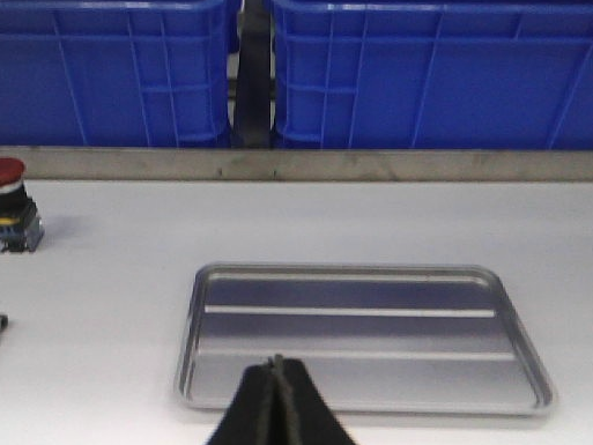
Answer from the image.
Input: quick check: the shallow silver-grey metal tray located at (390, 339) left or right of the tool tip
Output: right
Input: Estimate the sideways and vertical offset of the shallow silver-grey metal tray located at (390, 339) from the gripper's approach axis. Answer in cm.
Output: 8.3 right / 12.8 down
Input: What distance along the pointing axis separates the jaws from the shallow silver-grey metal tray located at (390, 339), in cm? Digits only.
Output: 25.5
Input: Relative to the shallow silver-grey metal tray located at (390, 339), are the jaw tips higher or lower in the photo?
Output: lower
